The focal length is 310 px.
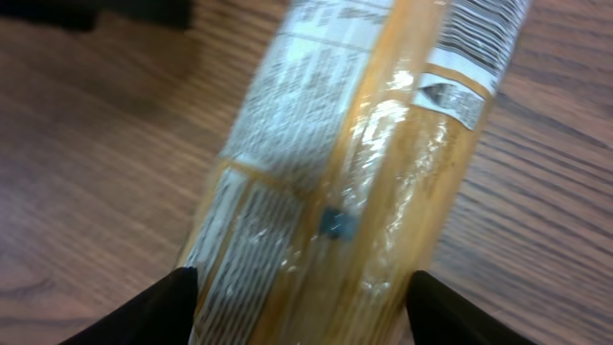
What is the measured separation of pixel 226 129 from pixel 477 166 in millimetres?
104

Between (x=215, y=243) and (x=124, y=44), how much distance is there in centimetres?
11.5

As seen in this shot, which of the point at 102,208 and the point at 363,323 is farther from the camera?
the point at 102,208

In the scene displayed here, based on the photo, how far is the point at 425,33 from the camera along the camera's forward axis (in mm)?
97

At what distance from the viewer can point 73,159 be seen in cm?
14.4

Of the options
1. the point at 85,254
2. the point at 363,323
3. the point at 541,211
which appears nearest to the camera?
the point at 363,323

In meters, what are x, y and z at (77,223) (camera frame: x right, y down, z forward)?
(-0.102, 0.024, 0.139)

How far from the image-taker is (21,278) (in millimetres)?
139

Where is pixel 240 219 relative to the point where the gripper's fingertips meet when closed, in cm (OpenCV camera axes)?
(-1.9, -2.0, 0.0)

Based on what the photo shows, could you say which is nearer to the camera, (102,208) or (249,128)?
(249,128)

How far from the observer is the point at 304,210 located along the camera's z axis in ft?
0.305

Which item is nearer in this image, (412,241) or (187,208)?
(412,241)

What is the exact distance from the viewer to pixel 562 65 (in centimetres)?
12.3

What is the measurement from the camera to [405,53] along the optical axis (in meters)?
0.097

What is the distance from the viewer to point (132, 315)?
64mm

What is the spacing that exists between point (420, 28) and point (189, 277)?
10.3 cm

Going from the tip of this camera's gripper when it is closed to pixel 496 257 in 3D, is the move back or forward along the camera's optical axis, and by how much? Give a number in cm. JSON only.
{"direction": "forward", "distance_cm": 2.2}

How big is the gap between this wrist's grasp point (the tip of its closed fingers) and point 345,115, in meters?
0.053

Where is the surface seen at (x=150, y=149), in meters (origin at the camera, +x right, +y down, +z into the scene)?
(-0.069, -0.010, 0.140)

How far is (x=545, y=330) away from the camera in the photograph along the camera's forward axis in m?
0.111

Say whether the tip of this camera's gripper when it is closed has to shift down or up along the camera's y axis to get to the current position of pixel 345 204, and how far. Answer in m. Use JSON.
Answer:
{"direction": "up", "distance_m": 0.025}

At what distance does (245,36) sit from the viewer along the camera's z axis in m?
0.141

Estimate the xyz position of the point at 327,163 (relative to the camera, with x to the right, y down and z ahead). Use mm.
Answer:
(7, -2, 94)

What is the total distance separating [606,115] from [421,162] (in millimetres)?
87

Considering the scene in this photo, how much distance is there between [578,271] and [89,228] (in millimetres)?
198

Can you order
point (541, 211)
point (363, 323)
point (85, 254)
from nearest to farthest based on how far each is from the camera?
point (363, 323) < point (541, 211) < point (85, 254)
